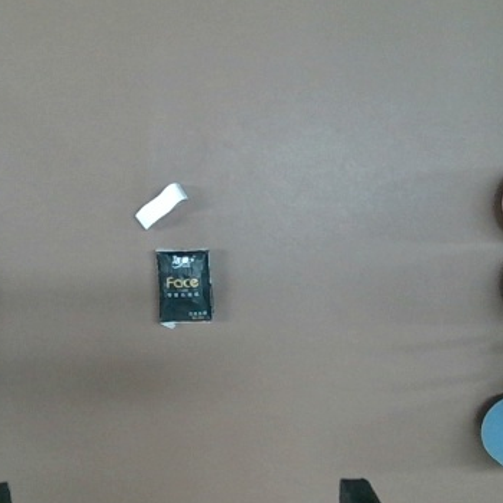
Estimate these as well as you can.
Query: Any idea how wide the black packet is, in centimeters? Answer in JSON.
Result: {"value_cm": 5.2}
